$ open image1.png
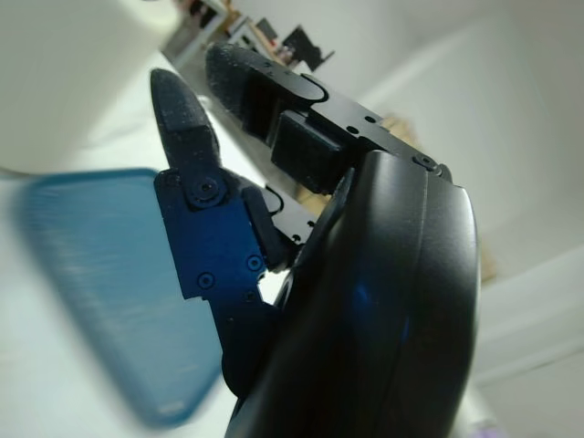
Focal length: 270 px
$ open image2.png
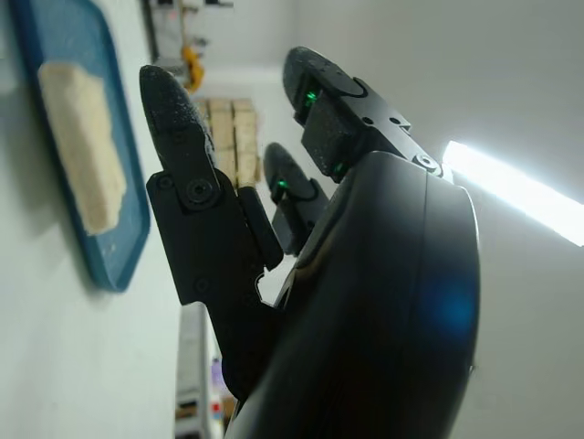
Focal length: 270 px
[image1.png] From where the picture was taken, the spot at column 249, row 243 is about 74 millimeters away.
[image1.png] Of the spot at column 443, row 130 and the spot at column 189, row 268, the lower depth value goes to the spot at column 189, row 268.
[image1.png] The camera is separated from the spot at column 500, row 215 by 2867 millimeters.
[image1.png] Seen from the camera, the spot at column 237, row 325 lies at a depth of 71 millimeters.
